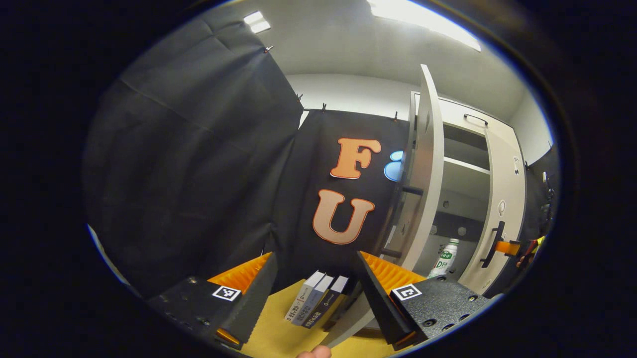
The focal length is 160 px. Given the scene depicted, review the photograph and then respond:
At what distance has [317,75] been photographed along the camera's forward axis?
1.769m

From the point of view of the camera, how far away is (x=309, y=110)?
1178 millimetres

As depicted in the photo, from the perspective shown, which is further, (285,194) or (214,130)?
(285,194)

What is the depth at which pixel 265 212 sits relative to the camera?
2.688 ft

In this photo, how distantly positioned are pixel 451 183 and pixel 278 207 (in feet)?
2.898

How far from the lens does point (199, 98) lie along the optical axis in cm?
32.8

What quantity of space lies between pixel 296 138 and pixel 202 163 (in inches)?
27.97

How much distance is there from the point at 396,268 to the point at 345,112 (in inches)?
46.94

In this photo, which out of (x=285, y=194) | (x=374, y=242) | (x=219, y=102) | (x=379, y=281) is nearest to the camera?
(x=379, y=281)

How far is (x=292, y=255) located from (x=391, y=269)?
0.949 meters

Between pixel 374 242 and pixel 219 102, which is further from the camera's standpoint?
pixel 374 242

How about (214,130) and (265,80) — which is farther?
(265,80)

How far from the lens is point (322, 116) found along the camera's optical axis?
113.1 cm

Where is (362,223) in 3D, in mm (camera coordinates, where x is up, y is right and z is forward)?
(-253, 242, 798)

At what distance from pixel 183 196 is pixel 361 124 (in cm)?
107.2

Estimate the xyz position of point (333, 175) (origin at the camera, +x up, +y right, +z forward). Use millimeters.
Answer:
(41, 98, 939)

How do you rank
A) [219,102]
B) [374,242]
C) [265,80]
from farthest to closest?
[374,242], [265,80], [219,102]

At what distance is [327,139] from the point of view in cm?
103.9

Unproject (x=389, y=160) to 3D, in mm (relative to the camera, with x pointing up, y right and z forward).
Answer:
(142, 421, 853)

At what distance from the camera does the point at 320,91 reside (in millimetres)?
1642

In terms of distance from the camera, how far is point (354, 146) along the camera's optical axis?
3.131ft

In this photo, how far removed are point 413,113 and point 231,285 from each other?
2.041ft

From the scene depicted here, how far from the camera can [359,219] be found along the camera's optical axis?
809 millimetres
